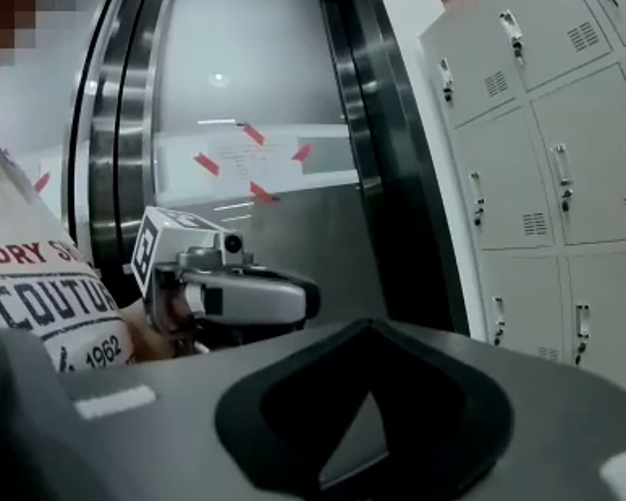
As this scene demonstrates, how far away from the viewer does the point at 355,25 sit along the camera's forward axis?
2.553ft

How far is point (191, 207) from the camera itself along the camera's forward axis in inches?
28.84

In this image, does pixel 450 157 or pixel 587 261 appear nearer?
pixel 587 261

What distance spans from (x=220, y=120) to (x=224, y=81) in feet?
0.519

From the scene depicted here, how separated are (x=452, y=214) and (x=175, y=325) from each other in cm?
82.5

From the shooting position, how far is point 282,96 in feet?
2.632

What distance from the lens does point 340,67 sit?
2.795 ft

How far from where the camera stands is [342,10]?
82.6 cm

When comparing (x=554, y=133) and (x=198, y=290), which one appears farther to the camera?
(x=554, y=133)

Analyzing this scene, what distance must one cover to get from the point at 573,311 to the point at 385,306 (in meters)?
0.637

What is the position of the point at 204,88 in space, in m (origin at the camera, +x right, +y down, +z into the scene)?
(-0.405, -0.530, 0.732)

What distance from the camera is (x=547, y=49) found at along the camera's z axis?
29.9 centimetres

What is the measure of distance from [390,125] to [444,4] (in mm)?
1041

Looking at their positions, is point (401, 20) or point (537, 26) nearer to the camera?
point (537, 26)

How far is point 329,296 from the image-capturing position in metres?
0.855

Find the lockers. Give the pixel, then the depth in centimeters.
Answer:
[607,165], 27.9 centimeters

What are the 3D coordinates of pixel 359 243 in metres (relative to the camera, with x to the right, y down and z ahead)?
(0.168, -0.024, 0.886)

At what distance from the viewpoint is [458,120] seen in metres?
0.657
